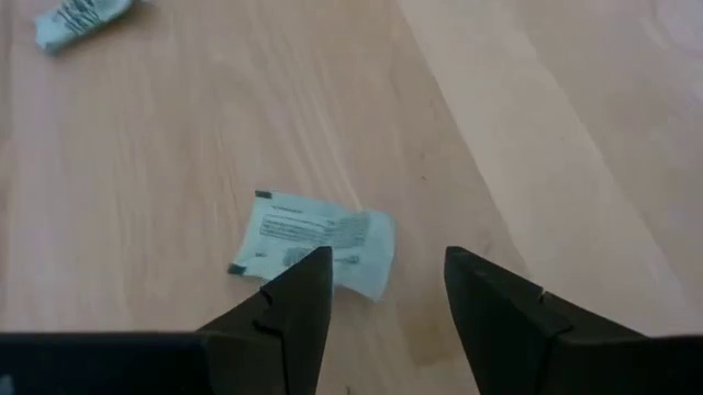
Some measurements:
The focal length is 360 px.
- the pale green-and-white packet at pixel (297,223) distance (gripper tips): 4 cm
